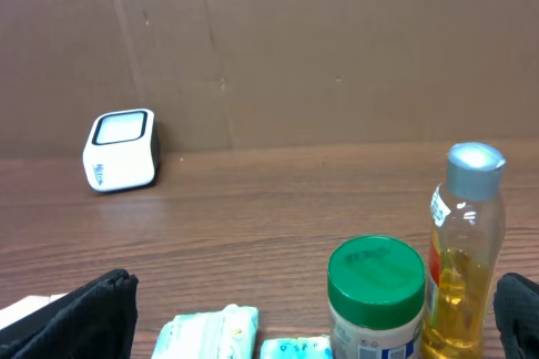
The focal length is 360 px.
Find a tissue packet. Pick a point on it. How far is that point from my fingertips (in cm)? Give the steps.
Where the fingertips would meet: pixel (321, 289), depth ≈ 9.5 cm
Tissue packet: pixel (213, 335), depth ≈ 25.8 cm
Forward = object depth - fingertip depth = 25.8 - 9.5 = 16.3 cm
Right of the fingertips ≈ -7.9 cm
Down from the fingertips ≈ 9.3 cm
Total distance = √(forward² + right² + down²) = √(16.3² + (-7.9)² + 9.3²) = 20.4 cm
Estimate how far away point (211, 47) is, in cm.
56.9
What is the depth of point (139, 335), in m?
0.30
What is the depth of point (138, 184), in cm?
51.8
